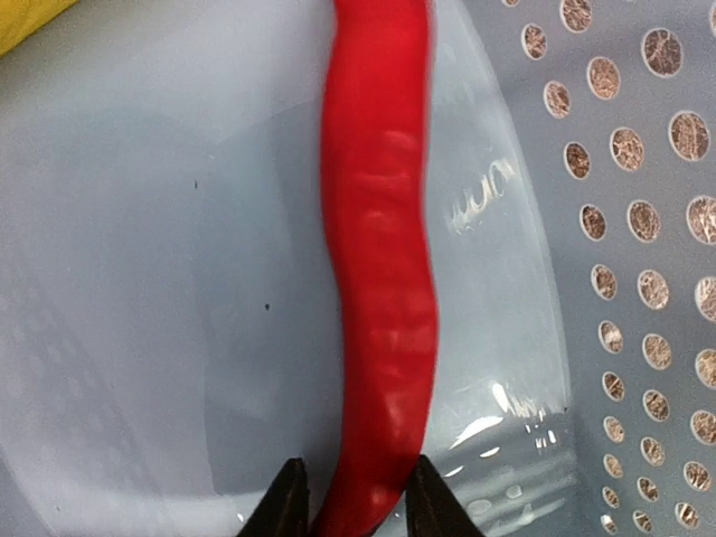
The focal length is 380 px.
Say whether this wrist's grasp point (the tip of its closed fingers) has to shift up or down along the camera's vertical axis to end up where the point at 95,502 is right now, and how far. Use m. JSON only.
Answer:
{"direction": "down", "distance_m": 0.021}

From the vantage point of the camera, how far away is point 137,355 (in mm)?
87

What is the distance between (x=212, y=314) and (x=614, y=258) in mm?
96

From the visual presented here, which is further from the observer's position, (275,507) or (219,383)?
(219,383)

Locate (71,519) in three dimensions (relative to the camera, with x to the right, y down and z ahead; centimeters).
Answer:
(-9.6, 8.6, 8.8)

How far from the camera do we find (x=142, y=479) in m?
0.09

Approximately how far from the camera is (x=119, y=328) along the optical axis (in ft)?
0.28

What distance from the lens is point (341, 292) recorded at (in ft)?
0.28

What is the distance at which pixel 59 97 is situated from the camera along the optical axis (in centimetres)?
7.8

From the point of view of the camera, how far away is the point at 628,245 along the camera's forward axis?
2.66 inches

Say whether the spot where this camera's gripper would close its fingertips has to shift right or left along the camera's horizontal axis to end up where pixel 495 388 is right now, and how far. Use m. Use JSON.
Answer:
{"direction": "right", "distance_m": 0.039}

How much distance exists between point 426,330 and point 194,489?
8.0 cm

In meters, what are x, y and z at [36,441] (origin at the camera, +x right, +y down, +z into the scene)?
(-0.099, 0.054, 0.085)

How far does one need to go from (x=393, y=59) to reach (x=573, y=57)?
0.04 metres

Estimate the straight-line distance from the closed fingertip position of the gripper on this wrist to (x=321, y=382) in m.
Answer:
0.03

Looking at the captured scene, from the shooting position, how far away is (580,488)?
0.10 metres

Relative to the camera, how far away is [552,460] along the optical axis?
10.5 centimetres

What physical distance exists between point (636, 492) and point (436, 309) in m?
0.08

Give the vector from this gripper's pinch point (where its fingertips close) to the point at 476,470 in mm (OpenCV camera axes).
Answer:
(36, 7, 9)

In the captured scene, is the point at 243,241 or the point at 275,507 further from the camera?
the point at 243,241

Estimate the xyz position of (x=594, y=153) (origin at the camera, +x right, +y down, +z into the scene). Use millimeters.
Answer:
(54, -25, 69)

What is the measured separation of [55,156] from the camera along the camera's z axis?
0.261 feet

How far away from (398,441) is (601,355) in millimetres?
58

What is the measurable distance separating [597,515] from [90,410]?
0.544ft
